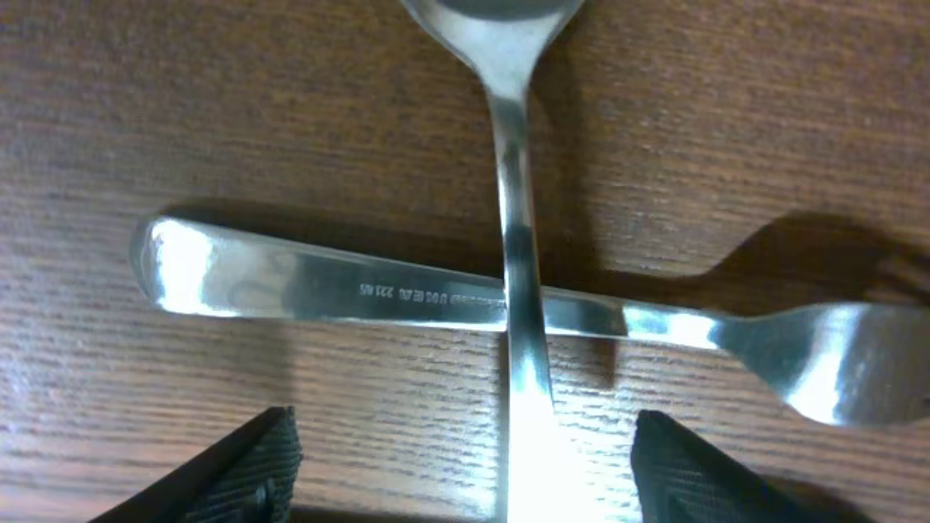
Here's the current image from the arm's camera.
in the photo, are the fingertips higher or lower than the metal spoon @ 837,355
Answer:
lower
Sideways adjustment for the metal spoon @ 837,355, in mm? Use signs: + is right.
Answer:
71
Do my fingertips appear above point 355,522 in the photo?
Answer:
yes
